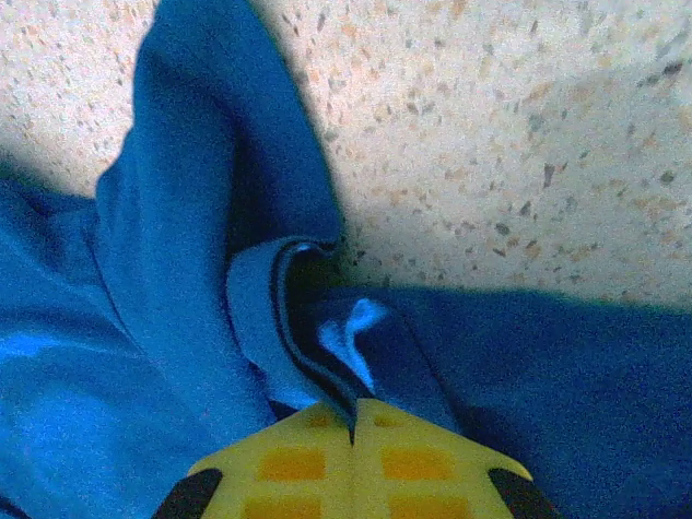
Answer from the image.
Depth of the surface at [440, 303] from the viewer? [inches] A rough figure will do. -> 4 in.
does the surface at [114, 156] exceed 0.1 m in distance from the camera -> Yes.
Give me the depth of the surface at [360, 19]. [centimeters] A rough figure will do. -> 10 cm.
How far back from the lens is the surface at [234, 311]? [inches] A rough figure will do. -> 4 in.
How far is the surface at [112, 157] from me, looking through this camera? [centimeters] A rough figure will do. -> 16 cm.
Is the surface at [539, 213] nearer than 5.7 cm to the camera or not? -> No.
